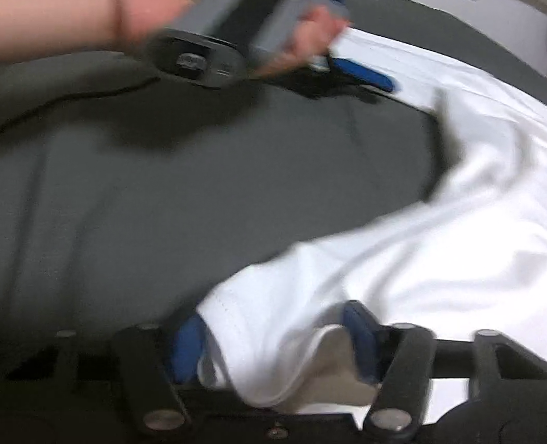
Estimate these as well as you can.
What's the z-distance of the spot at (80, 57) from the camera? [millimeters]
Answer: Approx. 291 mm
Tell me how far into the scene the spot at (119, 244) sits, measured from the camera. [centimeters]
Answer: Approx. 17.7 cm
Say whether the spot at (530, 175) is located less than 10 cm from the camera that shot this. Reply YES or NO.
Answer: NO
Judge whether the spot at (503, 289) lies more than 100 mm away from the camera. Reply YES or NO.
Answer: YES
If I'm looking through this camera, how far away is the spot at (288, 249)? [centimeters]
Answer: Approx. 19.5 cm
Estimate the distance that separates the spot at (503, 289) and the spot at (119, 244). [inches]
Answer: Approx. 8.5 in
